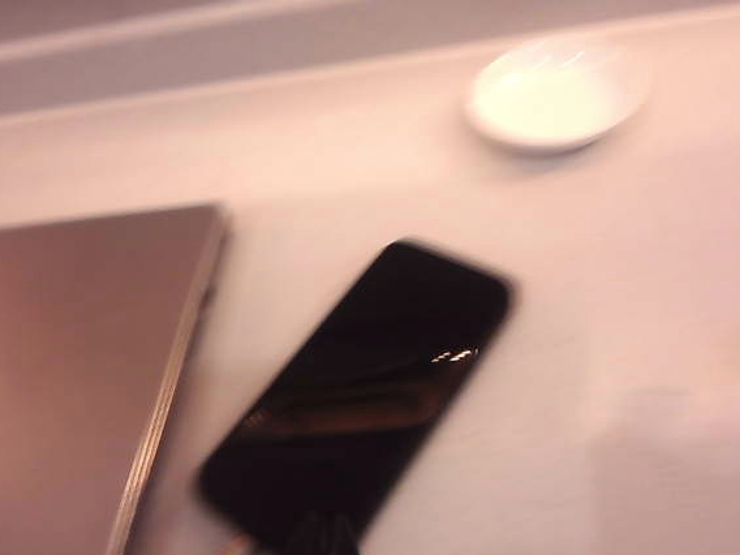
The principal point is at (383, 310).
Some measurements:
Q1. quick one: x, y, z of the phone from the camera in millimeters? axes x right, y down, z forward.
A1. (-24, 56, 261)

